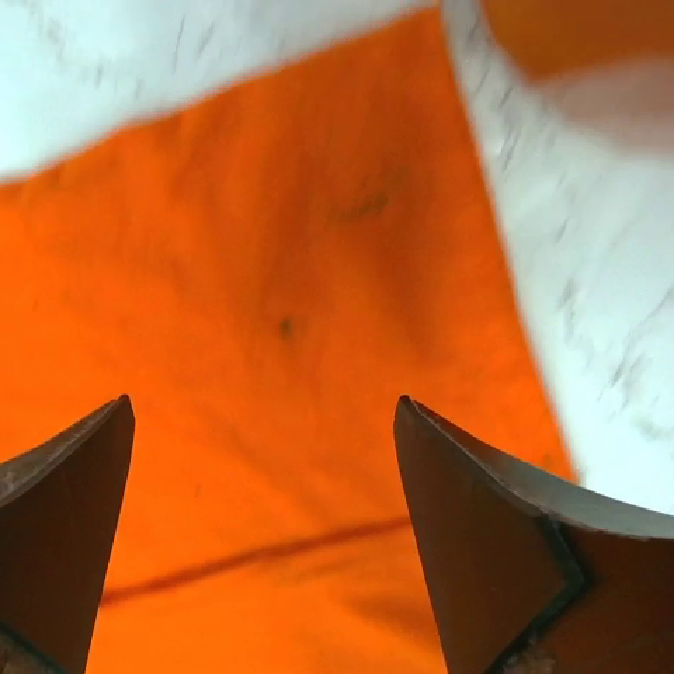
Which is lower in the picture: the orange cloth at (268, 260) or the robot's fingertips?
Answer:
the robot's fingertips
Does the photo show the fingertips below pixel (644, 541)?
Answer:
no
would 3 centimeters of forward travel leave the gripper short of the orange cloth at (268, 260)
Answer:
yes
